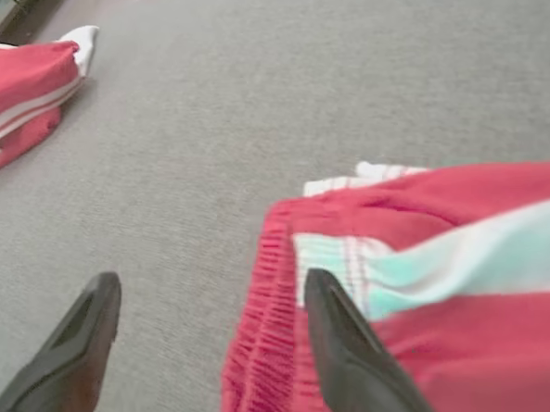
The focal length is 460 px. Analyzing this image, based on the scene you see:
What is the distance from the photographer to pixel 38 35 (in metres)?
1.85

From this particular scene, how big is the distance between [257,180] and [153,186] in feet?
0.23

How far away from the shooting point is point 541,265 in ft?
0.36

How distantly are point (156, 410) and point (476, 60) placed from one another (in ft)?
0.64

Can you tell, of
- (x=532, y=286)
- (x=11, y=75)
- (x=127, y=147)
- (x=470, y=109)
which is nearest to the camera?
(x=532, y=286)

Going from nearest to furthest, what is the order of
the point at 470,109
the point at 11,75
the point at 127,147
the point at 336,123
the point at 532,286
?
1. the point at 532,286
2. the point at 470,109
3. the point at 336,123
4. the point at 127,147
5. the point at 11,75

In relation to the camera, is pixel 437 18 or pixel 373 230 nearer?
pixel 373 230

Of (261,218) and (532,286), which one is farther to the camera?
(261,218)

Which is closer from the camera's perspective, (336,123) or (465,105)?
(465,105)

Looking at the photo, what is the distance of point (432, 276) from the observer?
112 millimetres

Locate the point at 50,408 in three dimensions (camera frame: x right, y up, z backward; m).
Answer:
(-0.036, -0.032, -0.066)

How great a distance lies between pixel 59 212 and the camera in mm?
292

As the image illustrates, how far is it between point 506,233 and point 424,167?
0.07 m

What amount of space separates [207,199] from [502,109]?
128 millimetres

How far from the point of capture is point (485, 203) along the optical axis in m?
0.12

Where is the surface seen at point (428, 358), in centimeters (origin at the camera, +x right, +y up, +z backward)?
(3.5, -3.5, -10.7)

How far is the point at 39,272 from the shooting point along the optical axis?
267mm

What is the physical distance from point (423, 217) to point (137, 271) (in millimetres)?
149

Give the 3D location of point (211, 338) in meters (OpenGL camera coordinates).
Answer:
(-0.026, -0.055, -0.183)

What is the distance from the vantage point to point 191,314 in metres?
0.19

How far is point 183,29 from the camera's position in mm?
364

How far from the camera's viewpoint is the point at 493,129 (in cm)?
18.0

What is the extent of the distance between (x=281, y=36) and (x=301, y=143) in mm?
97
